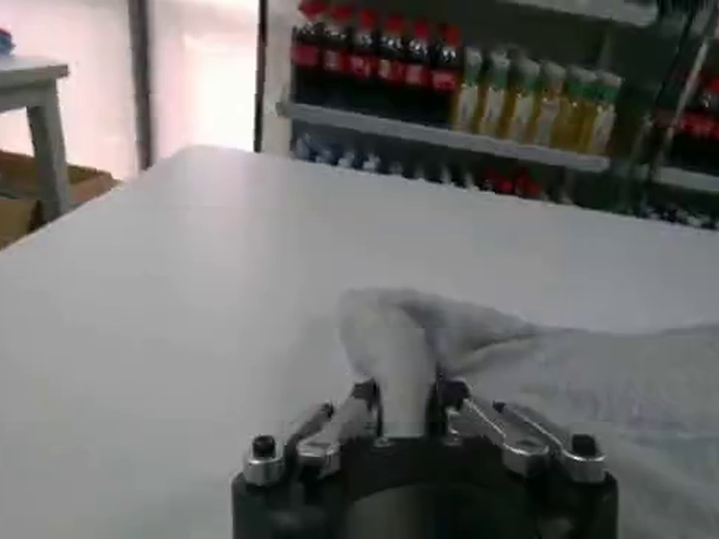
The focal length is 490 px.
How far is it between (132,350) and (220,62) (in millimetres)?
1799

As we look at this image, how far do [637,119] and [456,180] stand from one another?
1.578ft

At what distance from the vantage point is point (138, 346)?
0.787ft

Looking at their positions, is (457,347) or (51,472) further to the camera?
(457,347)

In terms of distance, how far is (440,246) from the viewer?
1.335 feet

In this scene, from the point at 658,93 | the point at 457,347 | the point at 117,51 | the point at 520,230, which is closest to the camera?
the point at 457,347

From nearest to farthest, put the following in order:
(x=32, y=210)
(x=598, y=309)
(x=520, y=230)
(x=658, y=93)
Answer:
(x=598, y=309)
(x=520, y=230)
(x=658, y=93)
(x=32, y=210)

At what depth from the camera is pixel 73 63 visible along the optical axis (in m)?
1.886

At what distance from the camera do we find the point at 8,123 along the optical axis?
2.024 metres

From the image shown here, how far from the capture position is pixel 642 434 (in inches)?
8.63

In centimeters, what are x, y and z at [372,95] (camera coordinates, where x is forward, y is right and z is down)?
(126.9, 3.6, -45.4)

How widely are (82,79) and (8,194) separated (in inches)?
20.60

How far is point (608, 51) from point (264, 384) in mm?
1576

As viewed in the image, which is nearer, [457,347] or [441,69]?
[457,347]

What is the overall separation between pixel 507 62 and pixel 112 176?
5.404ft

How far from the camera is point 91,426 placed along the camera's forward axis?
0.193 meters

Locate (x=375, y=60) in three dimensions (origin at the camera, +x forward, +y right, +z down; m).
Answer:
(1.212, 0.042, -0.521)

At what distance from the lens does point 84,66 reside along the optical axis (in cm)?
188.4

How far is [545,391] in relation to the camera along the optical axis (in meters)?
0.242

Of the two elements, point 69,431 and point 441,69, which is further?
point 441,69

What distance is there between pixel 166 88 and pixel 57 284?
1.820 metres

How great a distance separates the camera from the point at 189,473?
0.590 ft

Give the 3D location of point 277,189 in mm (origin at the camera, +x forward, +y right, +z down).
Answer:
(474, -79, -77)
